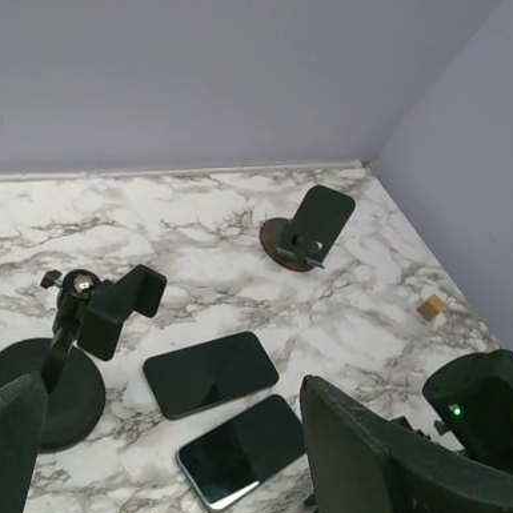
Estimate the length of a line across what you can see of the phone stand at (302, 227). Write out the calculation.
Real size ≈ 11.8 cm
Edges: (282, 266), (324, 187)
Apparent size = √((324 − 282)² + (266 − 187)²) = 89 px
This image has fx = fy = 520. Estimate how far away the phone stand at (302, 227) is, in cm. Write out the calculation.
Distance from the camera = focal length × real size ÷ apparent size = 520 × 11.8 ÷ 89 = 68.9 cm
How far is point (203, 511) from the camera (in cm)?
48.3
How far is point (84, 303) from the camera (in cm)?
35.0
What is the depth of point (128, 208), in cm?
66.1
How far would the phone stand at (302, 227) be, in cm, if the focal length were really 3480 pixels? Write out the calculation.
Distance from the camera = focal length × real size ÷ apparent size = 3480 × 11.8 ÷ 89 = 461.4 cm
